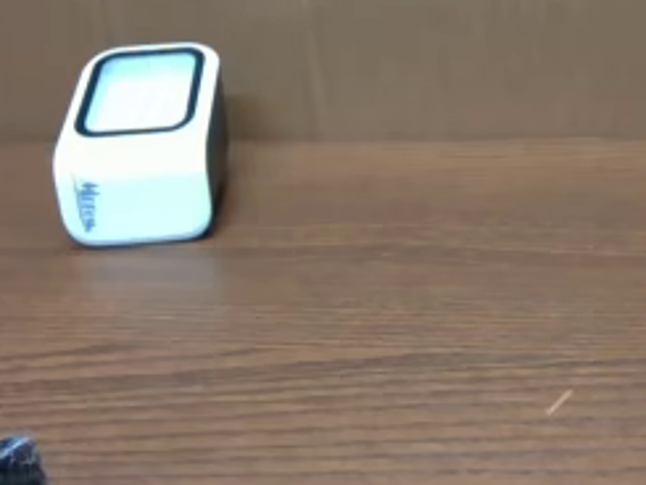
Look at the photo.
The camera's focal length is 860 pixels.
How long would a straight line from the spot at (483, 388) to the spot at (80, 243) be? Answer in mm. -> 282 mm.
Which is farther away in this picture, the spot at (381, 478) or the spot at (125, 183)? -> The spot at (125, 183).
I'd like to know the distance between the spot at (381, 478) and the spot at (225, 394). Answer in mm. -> 93 mm.
